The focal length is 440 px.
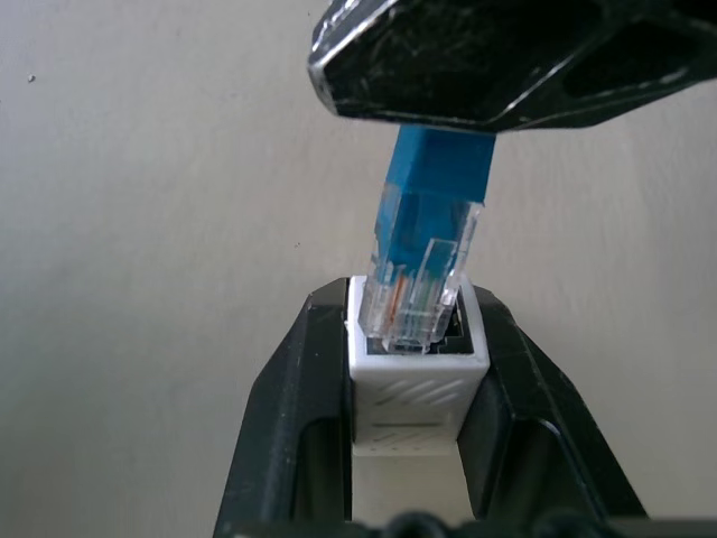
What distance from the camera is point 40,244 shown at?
0.10 meters

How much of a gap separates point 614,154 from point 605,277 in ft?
0.15

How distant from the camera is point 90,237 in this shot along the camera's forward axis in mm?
98

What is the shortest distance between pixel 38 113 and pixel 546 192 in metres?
0.14

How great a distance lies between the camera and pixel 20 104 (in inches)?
4.19

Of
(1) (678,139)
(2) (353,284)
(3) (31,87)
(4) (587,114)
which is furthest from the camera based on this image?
(1) (678,139)

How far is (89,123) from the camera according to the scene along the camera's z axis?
108 millimetres

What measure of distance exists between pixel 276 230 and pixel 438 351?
5.5 centimetres

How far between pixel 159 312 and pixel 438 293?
2.49 inches

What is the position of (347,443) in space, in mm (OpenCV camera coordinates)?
(-2, 24, 62)

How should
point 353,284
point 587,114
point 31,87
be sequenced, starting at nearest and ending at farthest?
1. point 587,114
2. point 353,284
3. point 31,87

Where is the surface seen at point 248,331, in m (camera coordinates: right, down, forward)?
(-0.024, 0.013, 0.097)

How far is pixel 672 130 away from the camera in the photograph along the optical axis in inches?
6.00

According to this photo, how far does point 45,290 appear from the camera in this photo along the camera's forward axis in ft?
0.30

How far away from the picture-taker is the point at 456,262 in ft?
0.20

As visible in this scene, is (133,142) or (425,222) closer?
(425,222)

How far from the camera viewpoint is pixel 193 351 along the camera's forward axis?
0.306 ft

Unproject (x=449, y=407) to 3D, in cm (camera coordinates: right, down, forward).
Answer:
(1.5, 2.2, 7.2)

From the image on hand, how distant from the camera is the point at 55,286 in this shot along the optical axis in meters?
0.09

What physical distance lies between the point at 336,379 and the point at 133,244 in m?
0.06

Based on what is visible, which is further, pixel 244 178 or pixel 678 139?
pixel 678 139

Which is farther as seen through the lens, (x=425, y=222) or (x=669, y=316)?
(x=669, y=316)

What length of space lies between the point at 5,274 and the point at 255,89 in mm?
75
